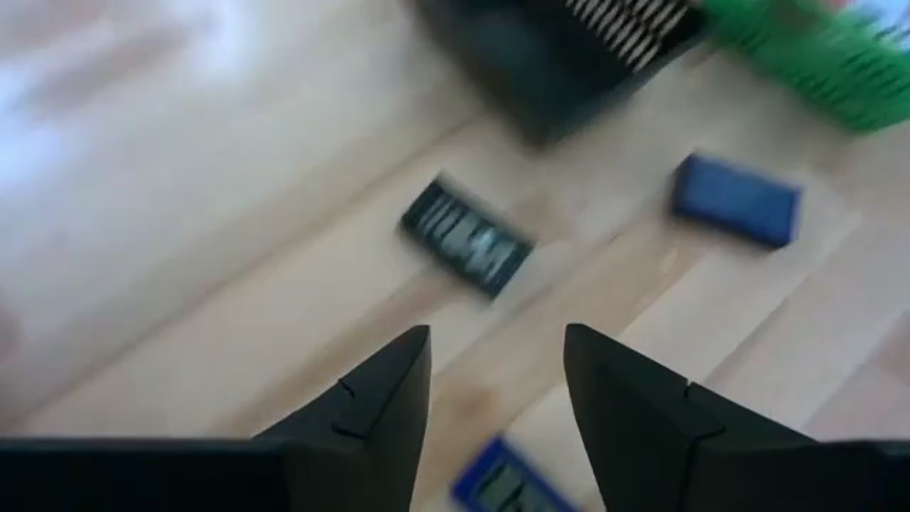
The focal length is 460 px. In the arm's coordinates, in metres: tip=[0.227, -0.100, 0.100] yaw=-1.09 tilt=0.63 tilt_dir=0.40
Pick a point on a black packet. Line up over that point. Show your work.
Black packet: pixel (465, 236)
Spot straight below the gripper: (467, 367)
Error right in the picture ≈ -0.001 m
Error up in the picture ≈ 0.063 m
Picture right, in the arm's axes = (cos(yaw), sin(yaw)) = (cos(-1.09), sin(-1.09)) = (0.462, -0.887)
Picture up, in the arm's axes = (-sin(yaw), cos(yaw)) = (0.887, 0.462)
Move = error right × picture right + error up × picture up = -0.001 × (0.462, -0.887) + 0.063 × (0.887, 0.462) = (0.055, 0.030) m
New position = tip + move = (0.227, -0.100) + (0.055, 0.030) = (0.282, -0.070) m
Length of the move = √(0.055² + 0.030²) = 0.063 m
Already lined up (within 0.02 m)? 0.063 ≥ 0.02, so no
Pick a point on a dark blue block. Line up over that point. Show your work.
Dark blue block: pixel (735, 201)
Spot straight below the gripper: (467, 367)
Error right in the picture ≈ 0.141 m
Error up in the picture ≈ 0.085 m
Picture right, in the arm's axes = (cos(yaw), sin(yaw)) = (cos(-1.09), sin(-1.09)) = (0.462, -0.887)
Picture up, in the arm's axes = (-sin(yaw), cos(yaw)) = (0.887, 0.462)
Move = error right × picture right + error up × picture up = 0.141 × (0.462, -0.887) + 0.085 × (0.887, 0.462) = (0.141, -0.086) m
New position = tip + move = (0.227, -0.100) + (0.141, -0.086) = (0.368, -0.186) m
Length of the move = √(0.141² + (-0.086)²) = 0.165 m
Already lined up (within 0.02 m)? 0.165 ≥ 0.02, so no
